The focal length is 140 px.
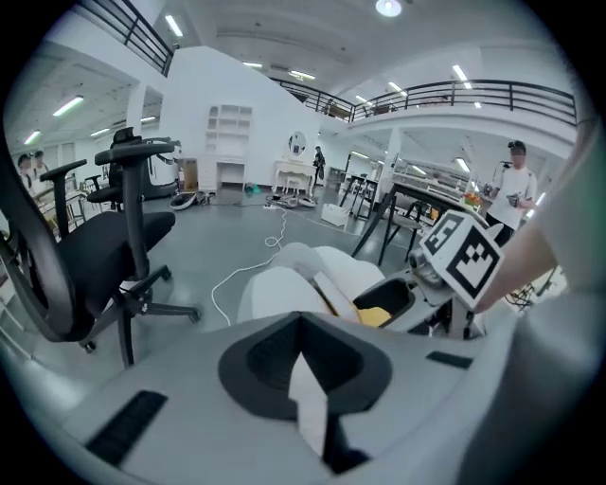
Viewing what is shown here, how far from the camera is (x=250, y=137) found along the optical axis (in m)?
2.701

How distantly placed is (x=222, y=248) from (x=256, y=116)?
321.6cm

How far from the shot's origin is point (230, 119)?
2316 millimetres

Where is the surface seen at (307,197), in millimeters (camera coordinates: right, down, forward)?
(144, -1047, 3320)

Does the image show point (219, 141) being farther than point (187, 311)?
Yes

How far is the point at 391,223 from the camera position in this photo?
3.578ft

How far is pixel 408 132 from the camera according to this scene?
2921 mm

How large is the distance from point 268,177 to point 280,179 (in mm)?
322

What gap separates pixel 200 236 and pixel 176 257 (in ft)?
1.074

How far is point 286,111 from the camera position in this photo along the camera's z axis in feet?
8.749

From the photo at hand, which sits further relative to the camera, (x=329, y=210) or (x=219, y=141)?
(x=219, y=141)

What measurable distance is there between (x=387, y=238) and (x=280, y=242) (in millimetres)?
957

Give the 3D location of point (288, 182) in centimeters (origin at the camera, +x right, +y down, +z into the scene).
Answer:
(-31.2, -142.4, 328.8)

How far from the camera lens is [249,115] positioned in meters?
2.401

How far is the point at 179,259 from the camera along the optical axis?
2.647ft

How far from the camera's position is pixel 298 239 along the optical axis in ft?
4.615

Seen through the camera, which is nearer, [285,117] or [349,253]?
[349,253]

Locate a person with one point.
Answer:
(516,185)
